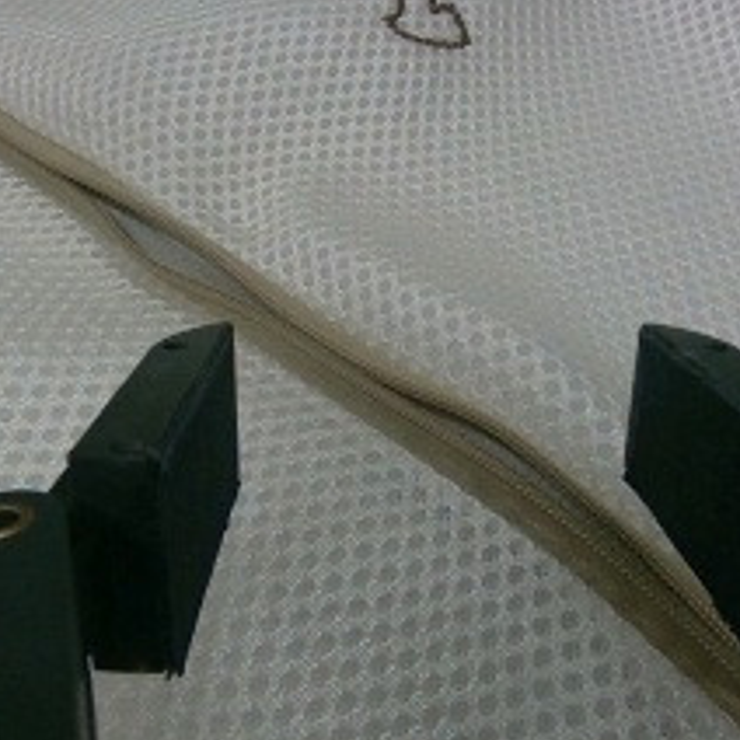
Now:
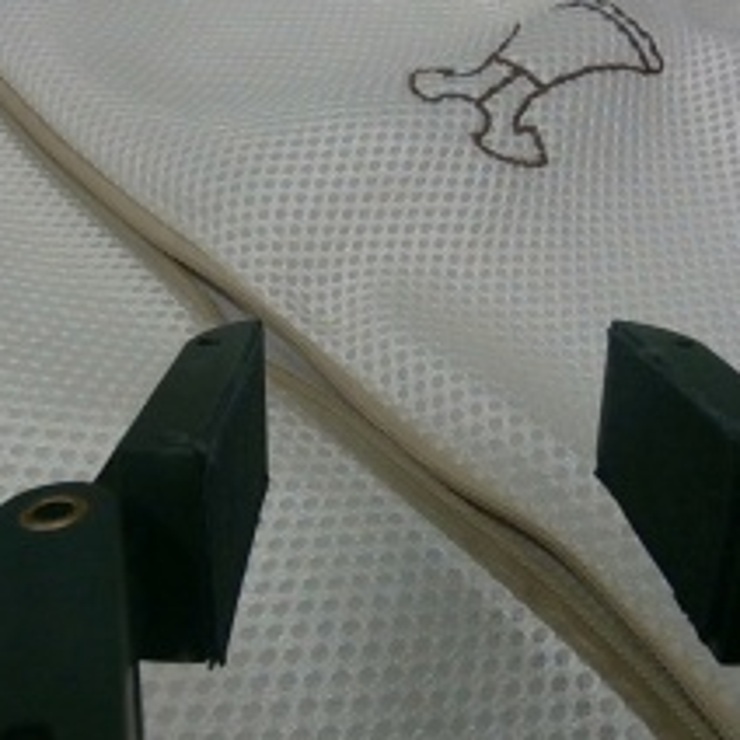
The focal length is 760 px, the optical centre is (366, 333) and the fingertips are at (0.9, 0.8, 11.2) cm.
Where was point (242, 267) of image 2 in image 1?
[146, 180]
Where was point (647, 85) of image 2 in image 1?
out of view
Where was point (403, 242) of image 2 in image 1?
[319, 138]
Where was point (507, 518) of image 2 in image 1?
[467, 418]
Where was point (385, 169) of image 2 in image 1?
[293, 61]
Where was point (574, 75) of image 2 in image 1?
out of view
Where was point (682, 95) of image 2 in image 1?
out of view
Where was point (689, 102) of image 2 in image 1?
out of view
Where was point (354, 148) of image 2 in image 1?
[256, 42]
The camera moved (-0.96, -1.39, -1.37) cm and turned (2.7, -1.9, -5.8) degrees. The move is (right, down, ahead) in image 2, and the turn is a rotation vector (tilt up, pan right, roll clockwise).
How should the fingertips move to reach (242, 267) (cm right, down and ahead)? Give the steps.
In image 1: (146, 180)
Lens distortion: small
With the camera's turn undone = (146, 180) rotated by (-2.7, 1.9, 5.8) degrees = (189, 198)
Disparity in y = 198 − 267 = -69 px
Pixels from centre = 198 − 333 = -135 px
Depth = (focal length × move down − pixels from centre × move ahead) ÷ disparity = (760 × (-1.39) − (-135) × (-1.37)) ÷ (-69) = (-1056.4 − 184.95) ÷ (-69) = -1241.35 ÷ (-69) = 18.0 cm
Right of the camera = (x − centre x) × depth ÷ focal length = (242 − 366) × 18.0 ÷ 760 = -2.9 cm
Down from the camera = (y − centre y) × depth ÷ focal length = (267 − 333) × 18.0 ÷ 760 = -1.6 cm
From the fingertips = (right, down, depth) − fingertips = (-2.9, -1.6, 18.0) − (0.9, 0.8, 11.2) = (-3.8, -2.4, 6.8) cm
Would the fingertips close on that exact spot? no
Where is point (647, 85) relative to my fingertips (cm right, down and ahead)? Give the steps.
In image 1: out of view, so can't triangulate
Depth by eye ≈ 21.4 cm
Right of the camera = (x − centre x) × depth ÷ focal length = (647 − 366) × 21.4 ÷ 760 = 7.9 cm
Down from the camera = (y − centre y) × depth ÷ focal length = (85 − 333) × 21.4 ÷ 760 = -7.0 cm
From the fingertips = (right, down, depth) − fingertips = (7.9, -7.0, 21.4) − (0.9, 0.8, 11.2) = (7.0, -7.8, 10.2) cm
Would the fingertips close on that exact spot? no
